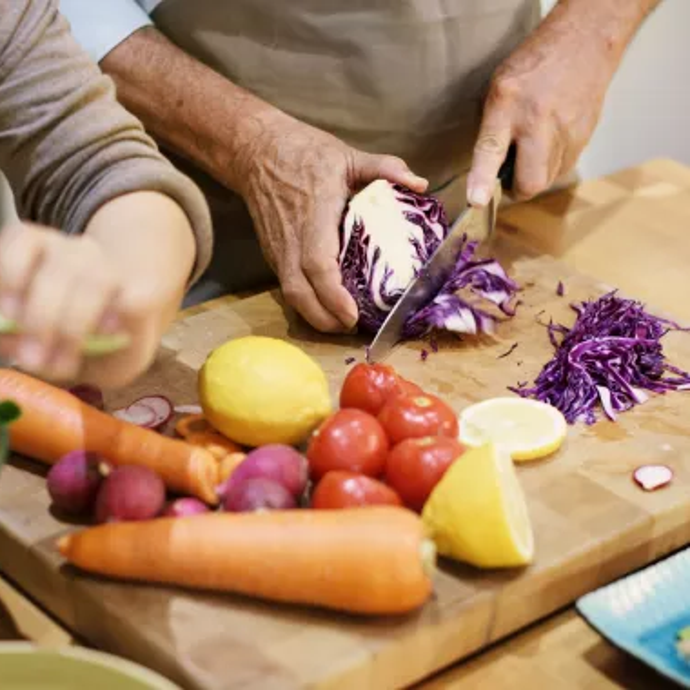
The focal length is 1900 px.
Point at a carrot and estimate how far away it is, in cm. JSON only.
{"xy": [273, 554], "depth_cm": 96.8}
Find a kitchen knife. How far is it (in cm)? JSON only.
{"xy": [442, 264], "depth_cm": 127.0}
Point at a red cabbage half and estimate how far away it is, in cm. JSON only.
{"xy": [400, 258], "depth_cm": 124.0}
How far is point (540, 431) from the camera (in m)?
1.103
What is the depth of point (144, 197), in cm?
106.0
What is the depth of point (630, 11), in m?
1.401
